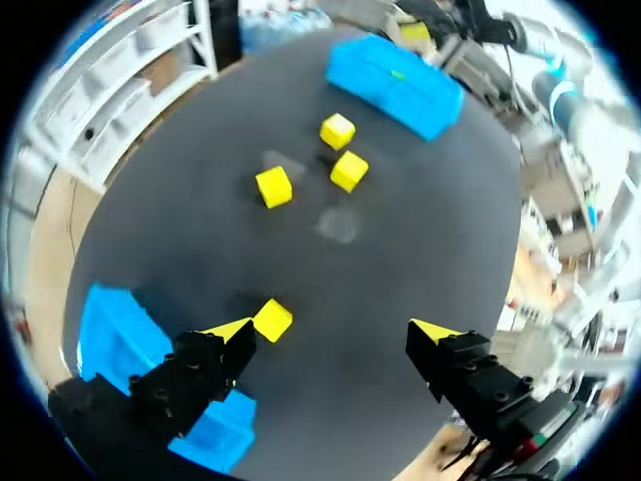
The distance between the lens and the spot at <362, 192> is 260 millimeters.
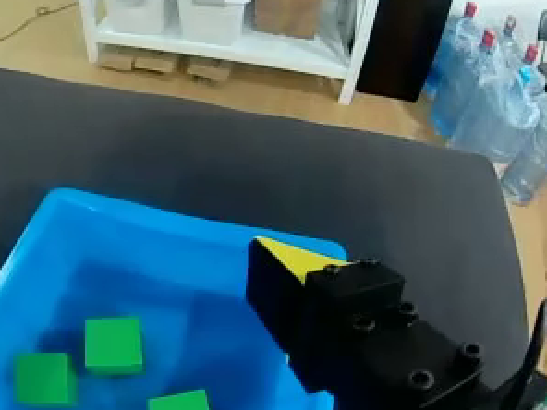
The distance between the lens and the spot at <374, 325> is 82 millimeters.
